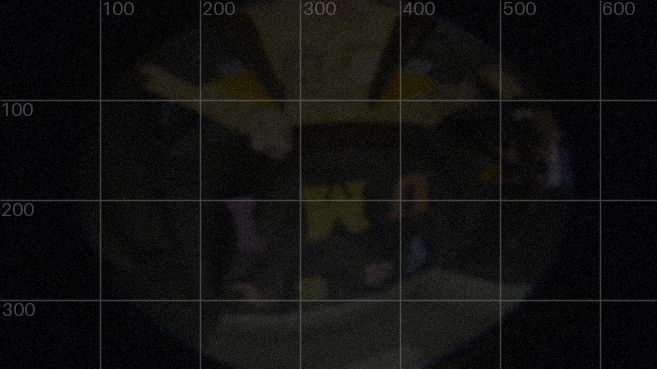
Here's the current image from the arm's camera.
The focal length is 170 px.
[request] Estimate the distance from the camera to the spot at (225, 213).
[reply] Around 67 centimeters
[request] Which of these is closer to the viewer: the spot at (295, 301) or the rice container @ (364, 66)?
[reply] The rice container @ (364, 66)
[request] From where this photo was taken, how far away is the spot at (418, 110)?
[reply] Around 66 centimeters
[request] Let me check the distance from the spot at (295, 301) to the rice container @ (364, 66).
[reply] Around 136 centimeters
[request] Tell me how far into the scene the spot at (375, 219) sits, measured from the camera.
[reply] Around 91 centimeters
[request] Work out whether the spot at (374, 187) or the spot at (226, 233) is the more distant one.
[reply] The spot at (374, 187)
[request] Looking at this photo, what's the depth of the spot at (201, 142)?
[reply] Around 63 centimeters
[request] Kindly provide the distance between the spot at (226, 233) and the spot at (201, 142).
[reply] Around 54 centimeters
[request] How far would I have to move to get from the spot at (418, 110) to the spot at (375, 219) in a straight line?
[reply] Around 73 centimeters
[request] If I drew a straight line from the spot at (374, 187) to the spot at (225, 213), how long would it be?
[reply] Around 80 centimeters
